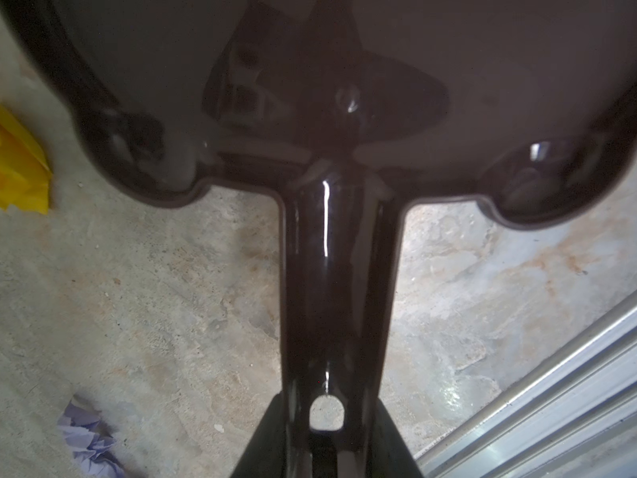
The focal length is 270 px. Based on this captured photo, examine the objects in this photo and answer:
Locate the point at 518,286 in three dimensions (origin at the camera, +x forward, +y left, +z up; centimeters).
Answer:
(11.9, -9.1, -2.0)

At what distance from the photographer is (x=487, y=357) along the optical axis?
136 millimetres

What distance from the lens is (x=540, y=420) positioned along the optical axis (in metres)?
0.147

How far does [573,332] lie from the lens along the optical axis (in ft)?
0.413

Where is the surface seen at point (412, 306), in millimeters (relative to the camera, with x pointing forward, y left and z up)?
(129, -46, -31)

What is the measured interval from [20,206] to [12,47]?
5.8cm

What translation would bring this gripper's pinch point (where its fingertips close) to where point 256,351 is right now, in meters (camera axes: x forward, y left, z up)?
(0.059, 0.036, -0.004)

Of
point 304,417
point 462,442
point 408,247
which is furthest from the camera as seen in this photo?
point 462,442

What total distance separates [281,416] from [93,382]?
0.179 m

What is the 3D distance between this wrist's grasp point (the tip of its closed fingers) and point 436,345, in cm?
7.7

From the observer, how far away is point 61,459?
221 millimetres

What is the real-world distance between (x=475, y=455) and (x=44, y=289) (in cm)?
27.5

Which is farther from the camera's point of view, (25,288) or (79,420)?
(79,420)

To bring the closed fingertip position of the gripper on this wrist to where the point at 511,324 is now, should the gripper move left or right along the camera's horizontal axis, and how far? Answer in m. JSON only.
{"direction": "right", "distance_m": 0.094}

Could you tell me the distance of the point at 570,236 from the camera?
0.108 m

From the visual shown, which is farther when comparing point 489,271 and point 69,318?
point 69,318

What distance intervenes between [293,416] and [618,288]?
0.148 meters

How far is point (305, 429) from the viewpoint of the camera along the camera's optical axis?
7.4 cm

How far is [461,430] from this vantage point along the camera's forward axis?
15.9 centimetres

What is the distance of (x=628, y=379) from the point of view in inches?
5.10

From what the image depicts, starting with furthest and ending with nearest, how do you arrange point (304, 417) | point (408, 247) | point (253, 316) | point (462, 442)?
point (462, 442), point (253, 316), point (408, 247), point (304, 417)

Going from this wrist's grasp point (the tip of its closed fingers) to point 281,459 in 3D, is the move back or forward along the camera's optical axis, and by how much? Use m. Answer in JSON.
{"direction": "back", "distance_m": 0.030}

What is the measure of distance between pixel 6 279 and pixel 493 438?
0.297 meters

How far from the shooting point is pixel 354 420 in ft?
0.246

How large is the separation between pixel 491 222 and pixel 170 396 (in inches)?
8.24

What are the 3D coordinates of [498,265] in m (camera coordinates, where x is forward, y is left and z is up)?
(0.116, -0.079, -0.011)

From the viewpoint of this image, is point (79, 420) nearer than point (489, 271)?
No
